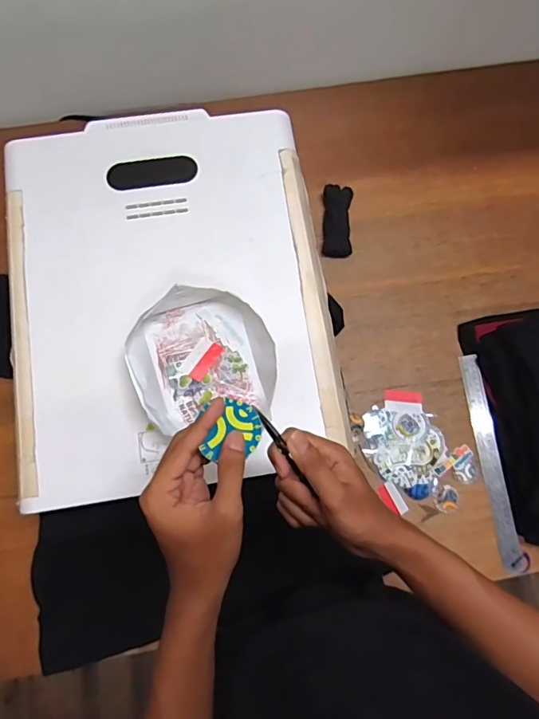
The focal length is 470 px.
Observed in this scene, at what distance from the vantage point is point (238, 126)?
67.3 cm

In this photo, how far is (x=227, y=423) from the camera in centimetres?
39.4

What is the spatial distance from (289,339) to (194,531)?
1.002ft

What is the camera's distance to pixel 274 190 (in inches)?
25.47

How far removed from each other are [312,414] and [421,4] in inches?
32.22

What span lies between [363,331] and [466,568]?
1.456ft

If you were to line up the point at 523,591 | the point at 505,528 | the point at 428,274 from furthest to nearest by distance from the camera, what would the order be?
the point at 523,591
the point at 428,274
the point at 505,528

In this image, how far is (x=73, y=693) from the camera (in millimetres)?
1344

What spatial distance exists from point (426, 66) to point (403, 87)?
2.66 inches

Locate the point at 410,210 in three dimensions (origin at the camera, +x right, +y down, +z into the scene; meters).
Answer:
(0.250, -0.265, 0.844)

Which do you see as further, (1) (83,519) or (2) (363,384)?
(2) (363,384)

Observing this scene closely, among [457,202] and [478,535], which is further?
[457,202]

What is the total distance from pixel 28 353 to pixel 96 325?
0.293 ft

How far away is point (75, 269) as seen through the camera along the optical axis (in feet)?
2.04

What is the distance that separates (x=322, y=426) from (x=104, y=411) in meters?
0.27

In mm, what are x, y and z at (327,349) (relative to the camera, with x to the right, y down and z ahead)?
(74, -13, 607)

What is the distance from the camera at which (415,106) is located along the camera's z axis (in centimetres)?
89.3

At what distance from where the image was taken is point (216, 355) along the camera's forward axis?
58.5 cm

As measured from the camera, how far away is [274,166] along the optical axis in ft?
2.15

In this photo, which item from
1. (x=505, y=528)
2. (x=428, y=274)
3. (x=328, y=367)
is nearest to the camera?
(x=328, y=367)

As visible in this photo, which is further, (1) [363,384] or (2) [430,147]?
(2) [430,147]

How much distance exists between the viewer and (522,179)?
2.754ft

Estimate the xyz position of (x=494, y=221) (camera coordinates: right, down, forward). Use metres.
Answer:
(0.395, -0.241, 0.831)
